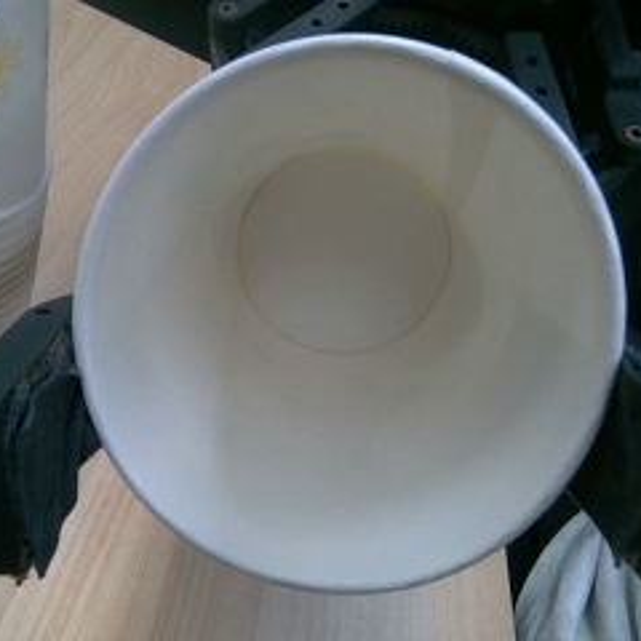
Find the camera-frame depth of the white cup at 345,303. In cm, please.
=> 14.0
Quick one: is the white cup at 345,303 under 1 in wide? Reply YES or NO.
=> NO
